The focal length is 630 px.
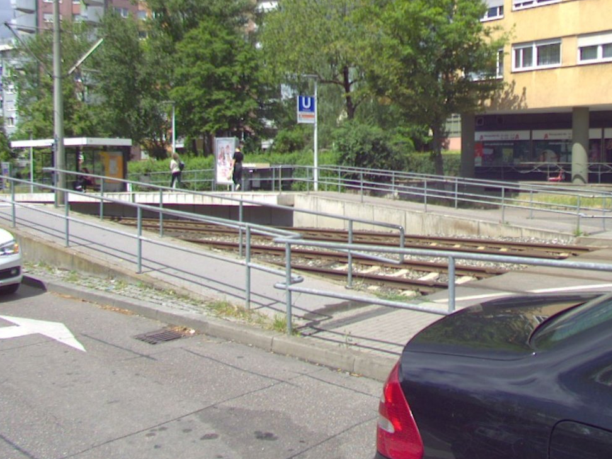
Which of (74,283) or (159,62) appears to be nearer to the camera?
(74,283)

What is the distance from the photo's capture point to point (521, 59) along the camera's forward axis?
27.8 metres

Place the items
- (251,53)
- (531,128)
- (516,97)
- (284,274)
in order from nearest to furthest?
(284,274), (516,97), (531,128), (251,53)

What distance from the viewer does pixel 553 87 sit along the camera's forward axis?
26537mm

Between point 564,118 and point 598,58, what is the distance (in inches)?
215

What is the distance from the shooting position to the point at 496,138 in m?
32.6

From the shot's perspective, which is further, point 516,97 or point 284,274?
point 516,97

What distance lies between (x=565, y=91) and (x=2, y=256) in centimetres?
2397

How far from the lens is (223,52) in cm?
5591

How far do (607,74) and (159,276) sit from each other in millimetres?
22461

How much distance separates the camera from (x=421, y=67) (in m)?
27.9

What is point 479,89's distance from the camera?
26.8 m

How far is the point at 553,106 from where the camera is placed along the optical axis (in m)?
26.6

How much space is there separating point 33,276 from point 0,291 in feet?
3.29

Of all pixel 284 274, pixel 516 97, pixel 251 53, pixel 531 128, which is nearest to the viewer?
pixel 284 274

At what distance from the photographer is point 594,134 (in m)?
28.9

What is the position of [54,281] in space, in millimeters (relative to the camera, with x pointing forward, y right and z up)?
(9280, -3497, -689)

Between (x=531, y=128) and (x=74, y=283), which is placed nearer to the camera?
(x=74, y=283)

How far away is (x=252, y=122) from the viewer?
54.6m

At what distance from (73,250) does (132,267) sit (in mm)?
1698

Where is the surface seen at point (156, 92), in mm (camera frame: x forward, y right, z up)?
(68279, -15856, 14318)

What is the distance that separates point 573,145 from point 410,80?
30.5ft

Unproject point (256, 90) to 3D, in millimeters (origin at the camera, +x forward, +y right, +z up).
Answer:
(53957, -4196, 11596)
